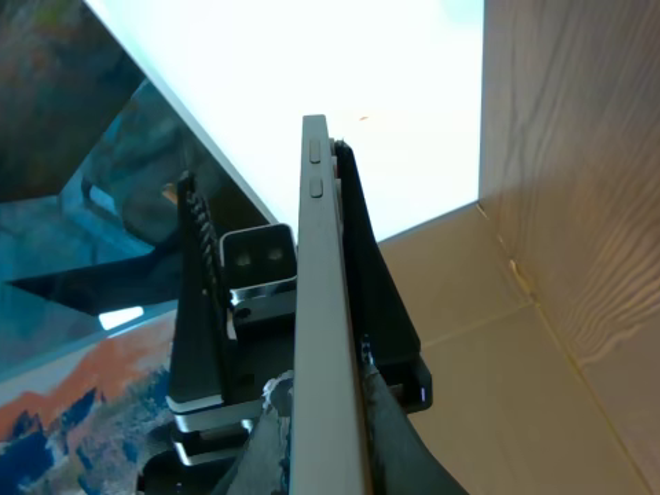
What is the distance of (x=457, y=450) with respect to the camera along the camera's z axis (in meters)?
0.704

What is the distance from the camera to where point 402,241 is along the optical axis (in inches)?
34.53

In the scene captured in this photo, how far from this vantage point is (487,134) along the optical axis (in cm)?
66.4

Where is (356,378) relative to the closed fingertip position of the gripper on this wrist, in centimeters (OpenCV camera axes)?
(0.8, -1.3, -2.1)

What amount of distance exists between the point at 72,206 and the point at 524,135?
60.1 cm

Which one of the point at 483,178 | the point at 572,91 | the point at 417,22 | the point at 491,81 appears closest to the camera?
the point at 572,91

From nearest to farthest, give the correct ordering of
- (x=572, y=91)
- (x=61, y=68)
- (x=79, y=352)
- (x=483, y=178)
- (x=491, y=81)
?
(x=572, y=91), (x=61, y=68), (x=491, y=81), (x=483, y=178), (x=79, y=352)

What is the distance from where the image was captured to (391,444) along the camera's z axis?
0.214 feet

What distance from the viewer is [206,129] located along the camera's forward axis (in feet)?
1.782

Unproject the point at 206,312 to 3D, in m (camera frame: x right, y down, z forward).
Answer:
(-0.042, 0.022, 0.151)

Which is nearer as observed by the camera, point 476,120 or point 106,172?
point 106,172

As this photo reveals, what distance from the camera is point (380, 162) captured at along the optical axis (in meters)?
0.685

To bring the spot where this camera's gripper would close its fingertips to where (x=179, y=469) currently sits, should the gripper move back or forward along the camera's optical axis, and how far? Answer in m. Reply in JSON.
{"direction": "forward", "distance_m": 0.129}

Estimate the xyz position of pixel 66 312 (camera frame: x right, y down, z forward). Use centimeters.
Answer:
(-50.5, 12.5, 83.5)

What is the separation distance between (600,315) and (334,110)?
16.17 inches

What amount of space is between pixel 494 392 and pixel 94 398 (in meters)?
0.763

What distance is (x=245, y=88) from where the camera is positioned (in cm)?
50.6

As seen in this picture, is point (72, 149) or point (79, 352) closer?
point (72, 149)

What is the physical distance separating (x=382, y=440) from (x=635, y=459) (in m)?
0.748

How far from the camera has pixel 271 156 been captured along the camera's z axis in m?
0.610

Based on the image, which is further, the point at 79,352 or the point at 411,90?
the point at 79,352

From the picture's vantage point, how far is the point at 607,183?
0.413 meters

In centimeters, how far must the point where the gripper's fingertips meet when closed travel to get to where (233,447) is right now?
8.4

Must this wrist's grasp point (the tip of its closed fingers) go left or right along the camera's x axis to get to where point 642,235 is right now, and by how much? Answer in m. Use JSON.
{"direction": "right", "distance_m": 0.275}

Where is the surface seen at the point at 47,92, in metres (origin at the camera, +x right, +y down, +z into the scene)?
(-0.300, -0.164, 0.459)

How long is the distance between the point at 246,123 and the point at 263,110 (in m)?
0.027

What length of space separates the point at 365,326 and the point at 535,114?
1.423ft
